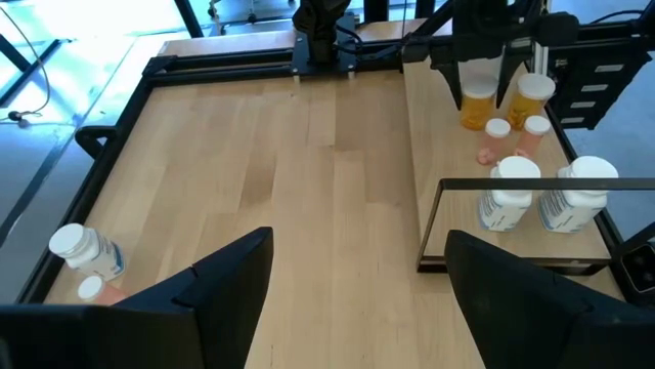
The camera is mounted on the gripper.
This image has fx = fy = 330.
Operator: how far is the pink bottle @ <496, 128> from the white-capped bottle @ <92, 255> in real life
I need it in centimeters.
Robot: About 51.2 centimeters
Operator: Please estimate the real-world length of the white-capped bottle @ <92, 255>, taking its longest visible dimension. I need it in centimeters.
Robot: About 9.2 centimeters
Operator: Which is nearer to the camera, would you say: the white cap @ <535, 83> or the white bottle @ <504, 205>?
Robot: The white bottle
